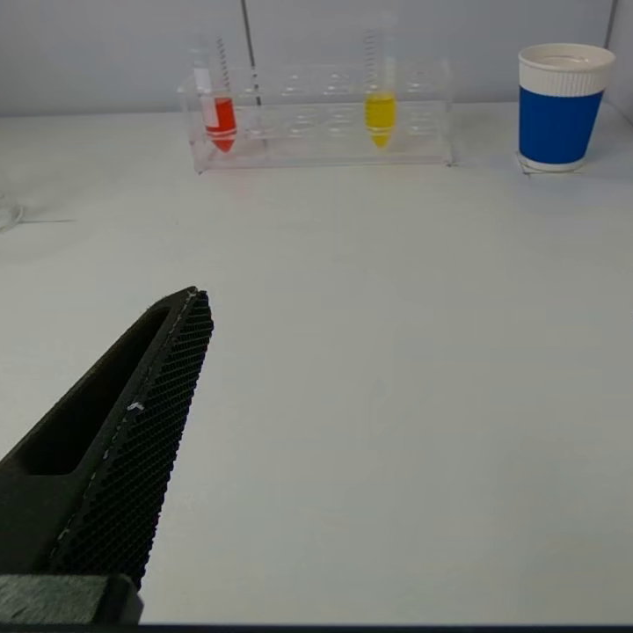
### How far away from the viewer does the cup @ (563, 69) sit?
Approximately 440 millimetres.

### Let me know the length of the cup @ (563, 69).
Approximately 108 millimetres.

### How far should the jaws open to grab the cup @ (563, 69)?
Approximately 62 millimetres.

